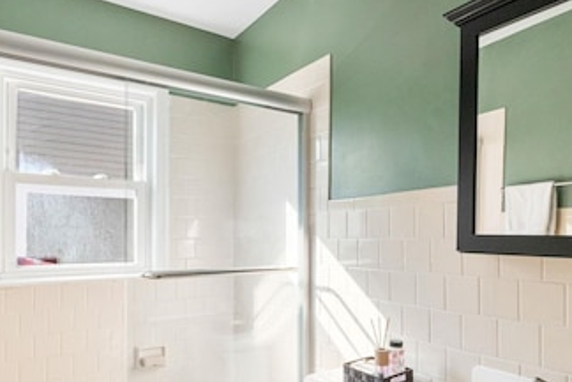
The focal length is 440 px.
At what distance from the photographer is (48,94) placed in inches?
85.5

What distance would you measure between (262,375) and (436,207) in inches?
43.2

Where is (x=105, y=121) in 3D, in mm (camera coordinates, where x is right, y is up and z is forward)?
(-911, 328, 2228)

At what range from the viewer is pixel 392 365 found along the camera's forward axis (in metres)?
1.35

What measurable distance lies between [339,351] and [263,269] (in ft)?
1.61

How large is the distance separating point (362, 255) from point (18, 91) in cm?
177

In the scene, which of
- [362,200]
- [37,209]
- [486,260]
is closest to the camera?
[486,260]

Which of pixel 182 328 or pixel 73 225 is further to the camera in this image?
pixel 73 225

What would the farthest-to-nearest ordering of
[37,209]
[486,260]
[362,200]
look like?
[37,209]
[362,200]
[486,260]

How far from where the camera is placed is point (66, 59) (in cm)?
151

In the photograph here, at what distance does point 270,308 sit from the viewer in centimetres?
196

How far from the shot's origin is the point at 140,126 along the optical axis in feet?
6.77

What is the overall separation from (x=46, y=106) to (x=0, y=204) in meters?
0.52

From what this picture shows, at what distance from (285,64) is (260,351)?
1.41 m

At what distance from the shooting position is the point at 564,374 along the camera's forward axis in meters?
1.10

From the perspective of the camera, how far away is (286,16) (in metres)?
2.28

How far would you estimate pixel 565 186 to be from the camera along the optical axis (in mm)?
1098

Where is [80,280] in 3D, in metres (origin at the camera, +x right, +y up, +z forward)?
(-1.04, -0.46, 2.12)

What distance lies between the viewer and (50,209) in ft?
7.03

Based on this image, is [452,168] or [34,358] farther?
[34,358]

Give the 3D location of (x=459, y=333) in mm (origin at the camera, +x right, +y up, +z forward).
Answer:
(545, -455, 1333)

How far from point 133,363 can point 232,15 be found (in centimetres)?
185

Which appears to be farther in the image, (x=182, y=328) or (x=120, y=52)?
(x=120, y=52)
